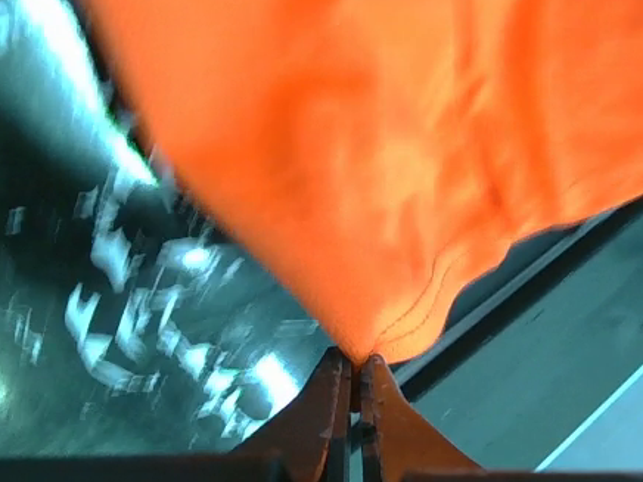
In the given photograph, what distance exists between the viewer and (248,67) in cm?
16.2

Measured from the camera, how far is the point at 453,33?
19.3cm

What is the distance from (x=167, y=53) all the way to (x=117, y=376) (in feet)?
0.308

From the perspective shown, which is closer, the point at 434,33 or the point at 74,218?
the point at 74,218

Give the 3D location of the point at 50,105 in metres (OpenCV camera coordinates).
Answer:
(-0.064, -0.032, 0.145)

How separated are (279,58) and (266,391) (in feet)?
0.371

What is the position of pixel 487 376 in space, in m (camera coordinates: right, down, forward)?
(0.082, 0.067, 0.273)

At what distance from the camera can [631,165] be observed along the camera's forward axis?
21.4 centimetres

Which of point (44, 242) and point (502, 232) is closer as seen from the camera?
point (44, 242)

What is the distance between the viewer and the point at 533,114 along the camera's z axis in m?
0.209

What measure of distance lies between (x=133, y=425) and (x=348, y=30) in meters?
0.138

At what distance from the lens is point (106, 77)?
0.488 ft

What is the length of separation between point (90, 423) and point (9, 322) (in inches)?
1.63

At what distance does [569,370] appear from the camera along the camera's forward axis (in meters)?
0.311

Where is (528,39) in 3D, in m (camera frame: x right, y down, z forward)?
(0.074, -0.072, 0.205)

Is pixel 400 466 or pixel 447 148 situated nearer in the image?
pixel 400 466

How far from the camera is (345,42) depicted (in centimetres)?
17.3

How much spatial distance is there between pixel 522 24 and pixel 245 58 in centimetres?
10.4

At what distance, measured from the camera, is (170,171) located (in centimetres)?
16.3

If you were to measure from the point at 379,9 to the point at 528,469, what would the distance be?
269 mm

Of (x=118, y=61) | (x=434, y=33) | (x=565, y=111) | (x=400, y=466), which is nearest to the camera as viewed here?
(x=400, y=466)

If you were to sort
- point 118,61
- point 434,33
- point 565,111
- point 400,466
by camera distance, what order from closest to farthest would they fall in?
point 400,466, point 118,61, point 434,33, point 565,111

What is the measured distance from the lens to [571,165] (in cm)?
21.4
